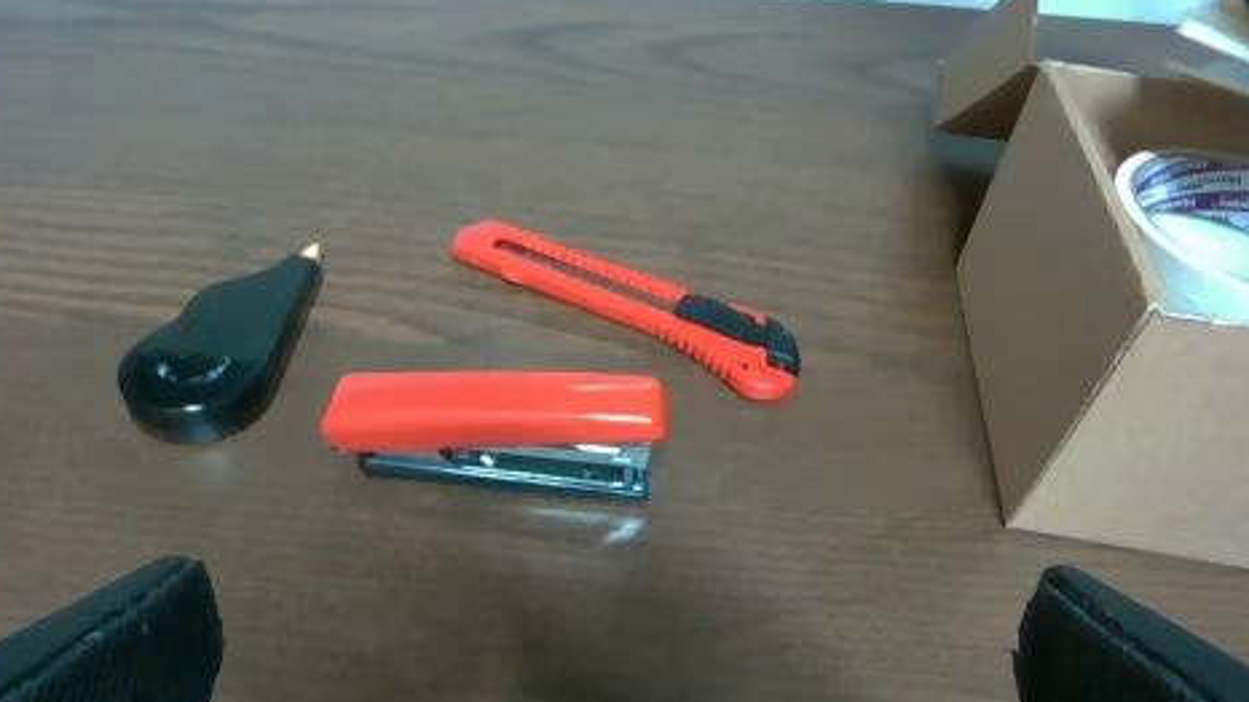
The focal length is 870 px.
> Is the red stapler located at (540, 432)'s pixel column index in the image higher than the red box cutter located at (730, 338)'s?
no
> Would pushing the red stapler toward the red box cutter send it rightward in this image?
yes
